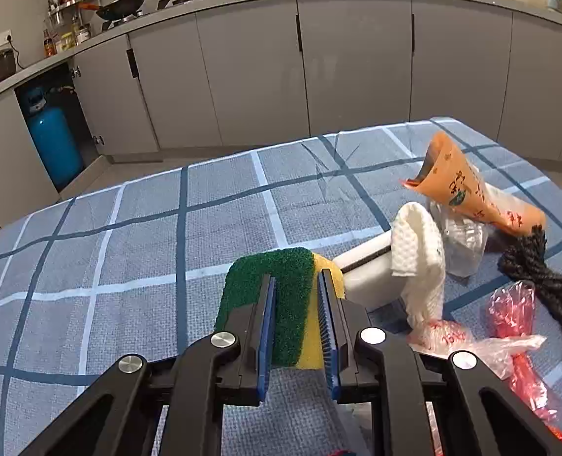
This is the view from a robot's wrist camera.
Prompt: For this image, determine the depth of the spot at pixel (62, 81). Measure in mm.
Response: 1295 mm

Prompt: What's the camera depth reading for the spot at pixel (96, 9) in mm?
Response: 1069 mm

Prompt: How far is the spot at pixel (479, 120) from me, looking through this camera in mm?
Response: 1018 mm

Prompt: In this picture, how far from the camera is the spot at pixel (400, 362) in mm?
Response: 66 mm

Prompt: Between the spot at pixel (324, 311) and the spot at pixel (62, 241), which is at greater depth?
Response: the spot at pixel (62, 241)

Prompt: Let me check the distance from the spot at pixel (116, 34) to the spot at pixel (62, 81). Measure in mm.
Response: 562 mm

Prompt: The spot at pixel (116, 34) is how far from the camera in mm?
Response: 1076 mm

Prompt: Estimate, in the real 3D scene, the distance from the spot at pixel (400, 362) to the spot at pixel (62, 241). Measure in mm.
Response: 430 mm

